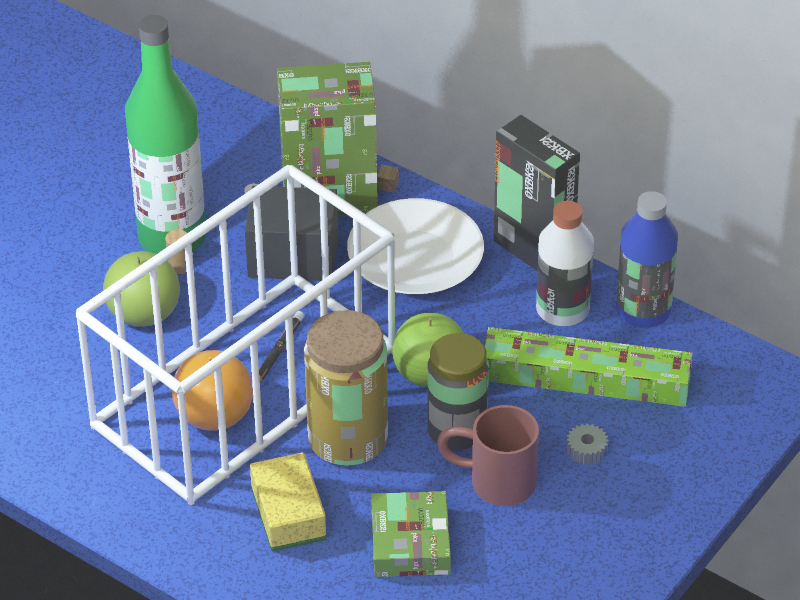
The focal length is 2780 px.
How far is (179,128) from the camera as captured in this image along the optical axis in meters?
2.93

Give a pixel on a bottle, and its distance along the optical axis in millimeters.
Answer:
[647, 264], 2909 millimeters

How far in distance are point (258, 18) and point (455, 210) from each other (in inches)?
27.66

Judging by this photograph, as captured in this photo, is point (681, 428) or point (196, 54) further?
point (196, 54)

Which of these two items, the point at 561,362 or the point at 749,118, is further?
the point at 749,118

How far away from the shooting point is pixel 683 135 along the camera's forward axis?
331.6 cm

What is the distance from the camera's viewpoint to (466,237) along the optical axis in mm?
3054

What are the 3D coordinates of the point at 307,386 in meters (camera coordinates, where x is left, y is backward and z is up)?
(0.093, -2.790, -0.087)

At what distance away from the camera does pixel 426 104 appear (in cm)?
357.0

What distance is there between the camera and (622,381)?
9.467 ft

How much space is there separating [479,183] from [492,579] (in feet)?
3.16

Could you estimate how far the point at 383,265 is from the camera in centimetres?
303.9

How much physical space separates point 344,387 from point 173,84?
0.40 m

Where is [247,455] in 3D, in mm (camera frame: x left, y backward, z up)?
(156, -2838, -159)

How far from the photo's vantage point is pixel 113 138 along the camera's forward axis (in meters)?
3.19

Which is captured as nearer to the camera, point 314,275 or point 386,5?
point 314,275

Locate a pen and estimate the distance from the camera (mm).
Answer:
(278, 347), 2946 mm

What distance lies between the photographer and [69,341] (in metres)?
2.97

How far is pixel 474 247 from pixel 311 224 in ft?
0.61
